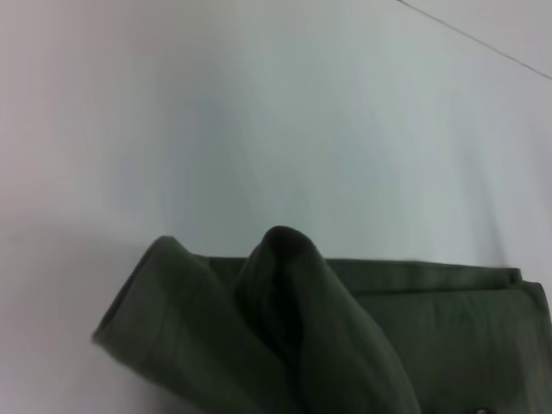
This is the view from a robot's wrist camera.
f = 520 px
Query: what is distance of pixel (110,349) to the camera
[A] 375 mm
[B] 239 mm
Result: B
Query: Quick one: pixel (536,28) or pixel (349,159), which is farther out from the camera?
[A] pixel (349,159)
[B] pixel (536,28)
Result: B
Query: What's the depth to pixel (389,251)?
[A] 397 mm
[B] 3348 mm
[C] 1645 mm
[D] 809 mm
Result: A
Query: Can you see whether pixel (290,147) or pixel (180,210) is farther from the camera?
[A] pixel (180,210)
[B] pixel (290,147)
Result: B
Query: Distance of pixel (41,38) from camera < 500 mm?
[A] Yes
[B] No
Result: A
Query: Measure pixel (349,159) to pixel (180,210), straight line.
[A] 301 mm
[B] 157 mm
Result: B
Query: Give an estimate of the distance between pixel (389,251) and pixel (110,349).
[A] 229 mm
[B] 374 mm
Result: A
